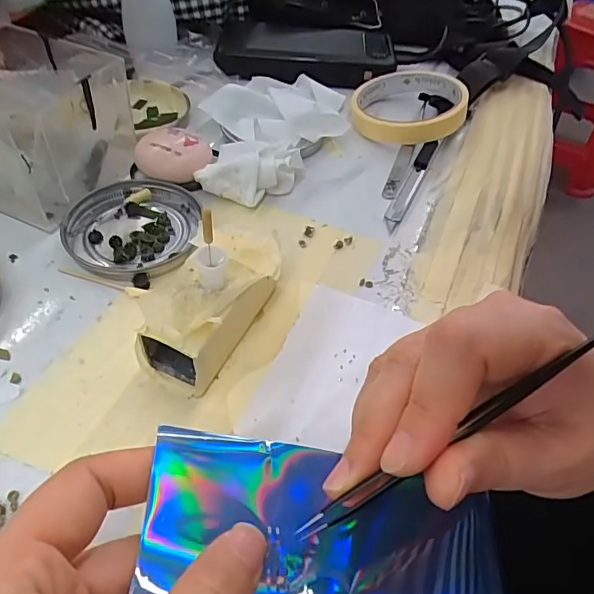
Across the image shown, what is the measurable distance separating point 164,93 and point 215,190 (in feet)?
0.45

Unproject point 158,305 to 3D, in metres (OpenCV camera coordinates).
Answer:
(-0.059, 0.004, 0.211)

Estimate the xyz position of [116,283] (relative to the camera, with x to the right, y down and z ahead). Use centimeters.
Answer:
(-9.8, -0.7, 26.7)

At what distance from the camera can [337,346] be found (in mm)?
249

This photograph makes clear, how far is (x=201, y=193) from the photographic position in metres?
0.32

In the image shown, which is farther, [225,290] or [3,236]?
[3,236]

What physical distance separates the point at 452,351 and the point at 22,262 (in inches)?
9.48

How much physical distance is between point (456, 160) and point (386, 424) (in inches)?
10.59

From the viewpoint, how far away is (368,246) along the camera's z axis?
30.1cm

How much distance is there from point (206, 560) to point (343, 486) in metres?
0.05

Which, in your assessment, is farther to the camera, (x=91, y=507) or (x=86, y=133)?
(x=86, y=133)

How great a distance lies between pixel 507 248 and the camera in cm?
30.8

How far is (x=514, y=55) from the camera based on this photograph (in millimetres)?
436

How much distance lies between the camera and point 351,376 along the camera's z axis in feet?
0.78

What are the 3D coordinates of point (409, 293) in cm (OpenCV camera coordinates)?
(6.3, -0.2, 27.8)

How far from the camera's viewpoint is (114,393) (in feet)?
0.74

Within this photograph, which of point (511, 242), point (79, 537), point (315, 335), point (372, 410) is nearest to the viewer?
point (79, 537)

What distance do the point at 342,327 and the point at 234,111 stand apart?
8.70 inches

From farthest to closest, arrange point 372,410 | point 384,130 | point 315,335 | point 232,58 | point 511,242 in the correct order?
point 232,58, point 384,130, point 511,242, point 315,335, point 372,410

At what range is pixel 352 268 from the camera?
0.950 ft

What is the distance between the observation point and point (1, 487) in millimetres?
195

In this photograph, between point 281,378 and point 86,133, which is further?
point 86,133

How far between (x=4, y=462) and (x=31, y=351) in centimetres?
5.5
